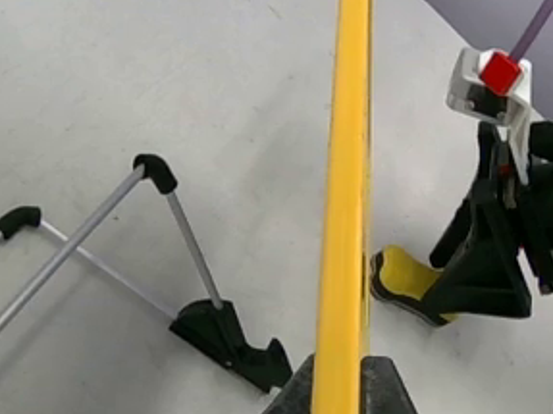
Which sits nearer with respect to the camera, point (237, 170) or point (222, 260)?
point (222, 260)

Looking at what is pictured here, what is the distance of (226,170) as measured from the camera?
52.5 cm

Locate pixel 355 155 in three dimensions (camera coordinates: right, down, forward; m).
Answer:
(0.013, -0.008, 0.119)

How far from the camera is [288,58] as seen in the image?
2.037 ft

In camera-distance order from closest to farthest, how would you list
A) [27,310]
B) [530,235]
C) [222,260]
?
[27,310]
[530,235]
[222,260]

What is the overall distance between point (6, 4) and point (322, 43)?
0.252m

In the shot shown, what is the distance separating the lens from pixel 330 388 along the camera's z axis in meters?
0.092

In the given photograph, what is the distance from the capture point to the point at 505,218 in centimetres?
44.8

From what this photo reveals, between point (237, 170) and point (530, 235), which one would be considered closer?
point (530, 235)

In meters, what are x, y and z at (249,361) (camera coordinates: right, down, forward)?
(-0.015, 0.089, 0.434)

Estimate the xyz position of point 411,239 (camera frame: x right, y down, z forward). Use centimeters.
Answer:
(10.6, 2.6, 58.4)

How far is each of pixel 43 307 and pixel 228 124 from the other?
0.198m

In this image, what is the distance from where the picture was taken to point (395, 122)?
2.134 ft

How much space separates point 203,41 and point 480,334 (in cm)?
30.3

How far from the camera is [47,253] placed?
430 mm

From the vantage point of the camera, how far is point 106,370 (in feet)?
1.342

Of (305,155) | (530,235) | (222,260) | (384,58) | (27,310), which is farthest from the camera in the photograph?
(384,58)

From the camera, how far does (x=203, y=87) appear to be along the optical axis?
55.5cm

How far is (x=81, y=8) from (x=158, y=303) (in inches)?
8.50

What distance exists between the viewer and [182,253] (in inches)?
18.58

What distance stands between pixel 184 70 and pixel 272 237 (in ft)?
0.450

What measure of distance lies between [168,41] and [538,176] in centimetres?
27.6

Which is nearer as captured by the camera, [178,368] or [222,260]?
[178,368]
